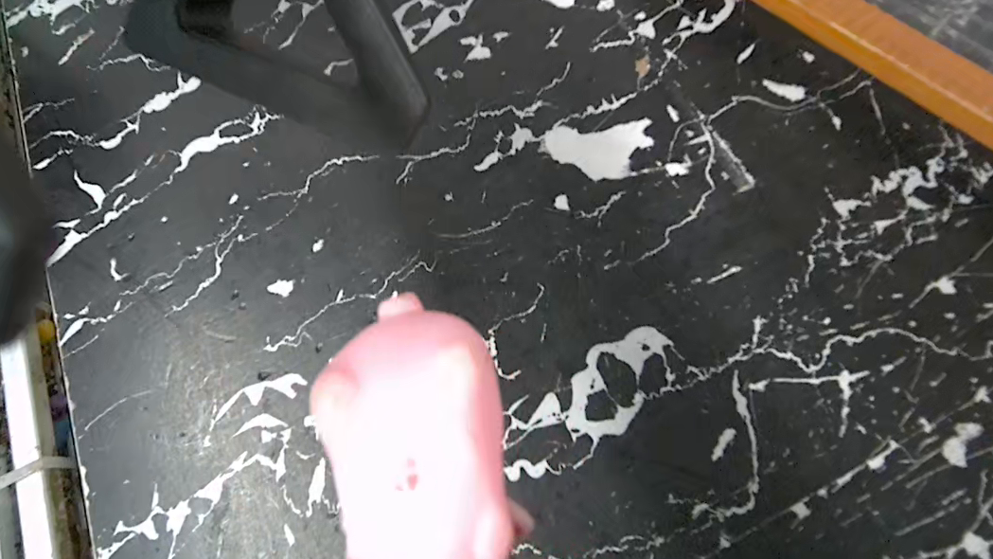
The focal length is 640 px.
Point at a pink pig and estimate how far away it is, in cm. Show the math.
Location: (407, 410)
Edge pixels: (343, 526), (504, 487)
Size in pixels = √((504 − 343)² + (526 − 487)²) = 166 px
Actual size ≈ 2.1 cm
Distance from the camera = focal length × actual size / size in pixels = 640 × 2.1 / 166 = 8.1 cm
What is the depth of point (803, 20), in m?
0.233
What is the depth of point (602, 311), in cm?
22.0
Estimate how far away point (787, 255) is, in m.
0.218
